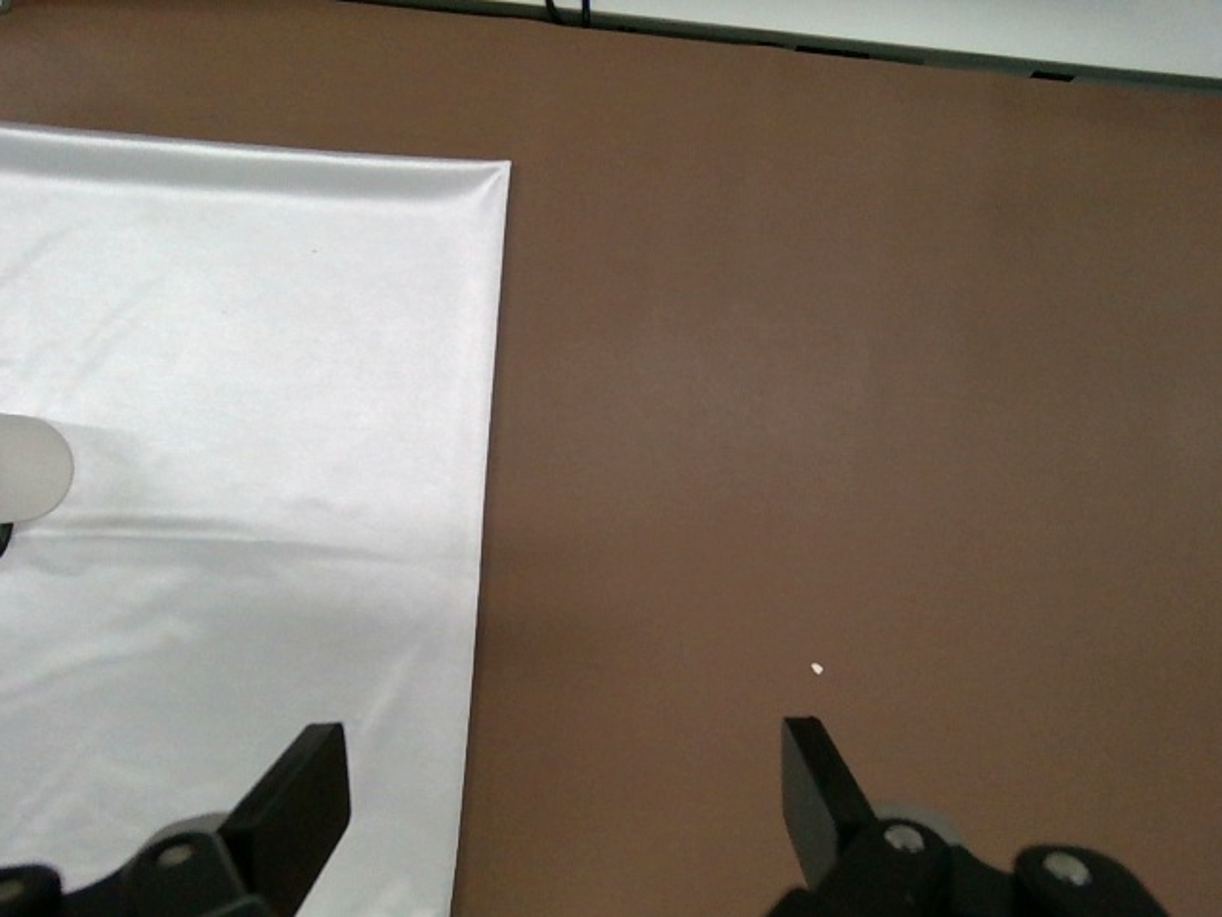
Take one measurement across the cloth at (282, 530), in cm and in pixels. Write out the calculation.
Real size ≈ 36.0 cm
Edge pixels: (51, 514), (480, 545)
Apparent size = sqrt((480 - 51)^2 + (545 - 514)^2) = 430 px
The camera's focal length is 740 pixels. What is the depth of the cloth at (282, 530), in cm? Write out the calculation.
Depth = focal length * real size / apparent size = 740 * 36.0 / 430 = 62.0 cm
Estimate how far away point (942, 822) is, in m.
0.629
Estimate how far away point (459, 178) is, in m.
0.616
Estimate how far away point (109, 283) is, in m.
0.612
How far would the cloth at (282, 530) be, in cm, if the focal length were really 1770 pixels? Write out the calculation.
Depth = focal length * real size / apparent size = 1770 * 36.0 / 430 = 148.2 cm
